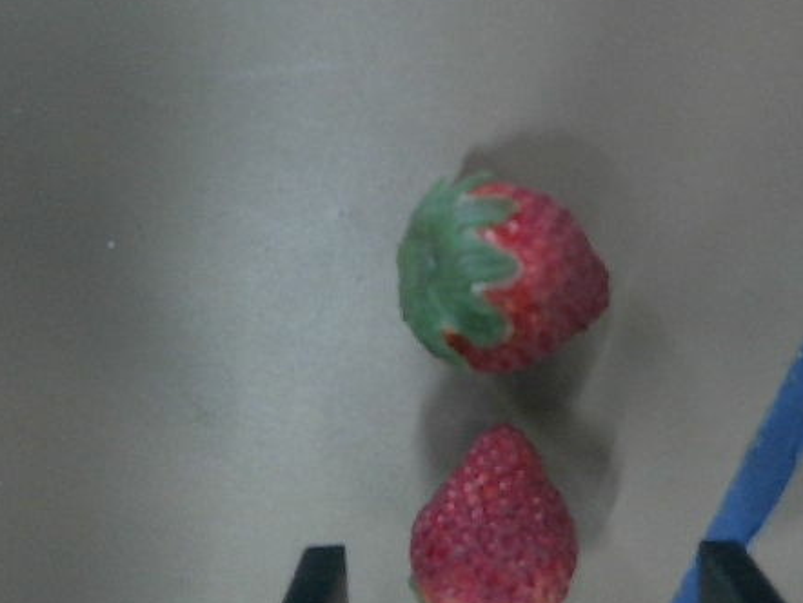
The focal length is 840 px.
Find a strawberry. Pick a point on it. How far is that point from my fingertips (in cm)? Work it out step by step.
Where the fingertips would meet: pixel (521, 584), depth ≈ 16.0 cm
Strawberry: pixel (493, 542), depth ≈ 14.9 cm
Ahead = object depth − fingertip depth = 14.9 − 16.0 = -1.1 cm
Right of the fingertips ≈ -0.6 cm
Down from the fingertips ≈ -1.2 cm
Distance = √(ahead² + right² + down²) = √((-1.1)² + (-0.6)² + (-1.2)²) = 1.7 cm
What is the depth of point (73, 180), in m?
0.157
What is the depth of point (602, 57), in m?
0.137
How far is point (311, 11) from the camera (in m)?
0.140
